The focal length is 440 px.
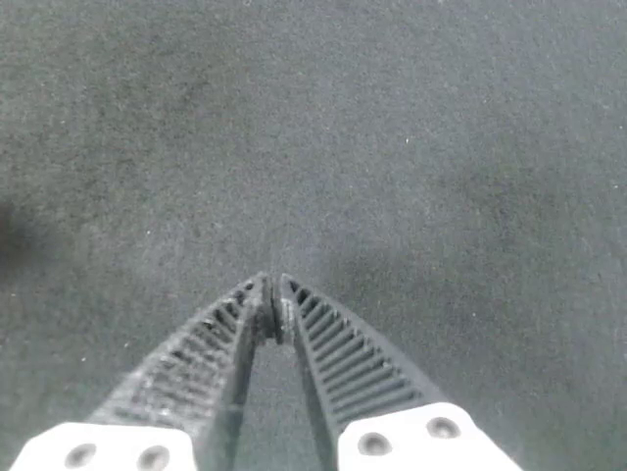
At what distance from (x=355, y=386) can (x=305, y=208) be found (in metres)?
0.104

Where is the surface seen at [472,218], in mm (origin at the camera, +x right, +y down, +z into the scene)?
(71, -5, 192)

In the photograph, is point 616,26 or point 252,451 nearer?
point 252,451

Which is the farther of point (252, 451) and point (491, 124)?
point (491, 124)

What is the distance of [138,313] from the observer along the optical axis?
0.167m

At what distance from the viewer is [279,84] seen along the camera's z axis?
0.664 ft

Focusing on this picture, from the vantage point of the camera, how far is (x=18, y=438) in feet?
0.494

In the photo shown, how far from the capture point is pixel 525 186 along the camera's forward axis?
0.655ft

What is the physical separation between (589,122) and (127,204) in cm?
21.4

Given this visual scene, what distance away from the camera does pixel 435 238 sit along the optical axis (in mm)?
188

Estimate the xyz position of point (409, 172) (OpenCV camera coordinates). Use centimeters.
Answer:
(4.5, -2.5, 19.6)

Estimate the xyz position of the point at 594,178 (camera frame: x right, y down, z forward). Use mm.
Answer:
(131, -24, 205)

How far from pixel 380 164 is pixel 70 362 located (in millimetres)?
144

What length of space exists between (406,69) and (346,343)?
0.505ft

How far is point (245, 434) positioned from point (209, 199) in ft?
0.295

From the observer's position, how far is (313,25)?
0.214m

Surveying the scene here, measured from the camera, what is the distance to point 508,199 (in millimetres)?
197

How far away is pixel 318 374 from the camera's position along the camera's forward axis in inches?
3.75

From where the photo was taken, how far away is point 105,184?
180 millimetres

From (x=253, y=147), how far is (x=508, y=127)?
0.390ft
